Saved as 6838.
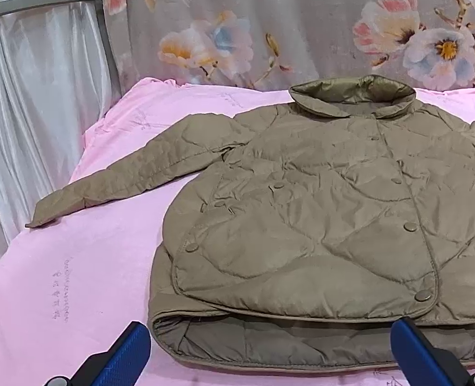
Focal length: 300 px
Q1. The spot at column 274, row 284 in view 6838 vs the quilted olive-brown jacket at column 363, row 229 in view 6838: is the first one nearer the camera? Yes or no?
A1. yes

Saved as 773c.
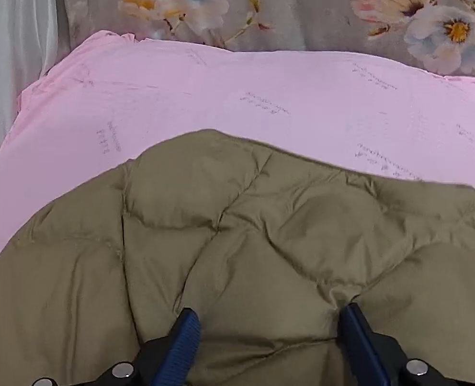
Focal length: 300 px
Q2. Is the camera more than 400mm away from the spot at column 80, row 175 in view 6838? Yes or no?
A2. yes

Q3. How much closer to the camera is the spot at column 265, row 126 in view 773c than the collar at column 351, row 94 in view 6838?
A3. 210mm

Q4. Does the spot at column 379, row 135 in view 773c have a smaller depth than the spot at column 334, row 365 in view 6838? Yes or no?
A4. no

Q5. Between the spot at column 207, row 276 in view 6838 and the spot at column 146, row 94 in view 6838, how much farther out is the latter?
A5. 498mm

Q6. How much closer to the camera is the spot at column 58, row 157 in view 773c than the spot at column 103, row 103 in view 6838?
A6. 368mm

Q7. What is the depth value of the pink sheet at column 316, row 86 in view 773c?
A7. 468mm

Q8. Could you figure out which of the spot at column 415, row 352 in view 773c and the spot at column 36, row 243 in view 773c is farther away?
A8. the spot at column 36, row 243 in view 773c

